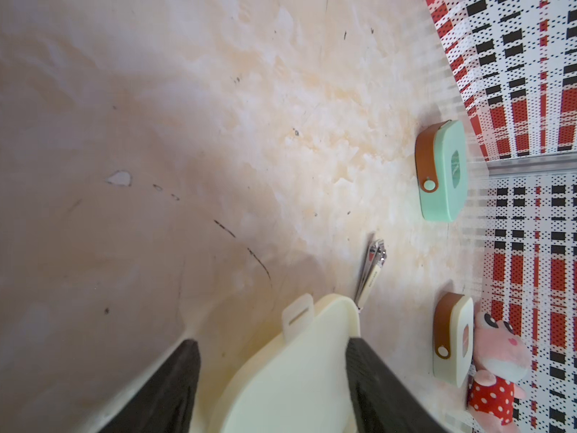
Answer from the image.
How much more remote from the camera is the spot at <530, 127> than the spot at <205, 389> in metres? 0.467 m
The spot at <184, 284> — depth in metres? 0.101 m
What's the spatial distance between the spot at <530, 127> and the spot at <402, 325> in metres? 0.588 m
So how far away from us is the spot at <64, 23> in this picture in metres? 0.071 m
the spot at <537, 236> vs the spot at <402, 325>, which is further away the spot at <537, 236>
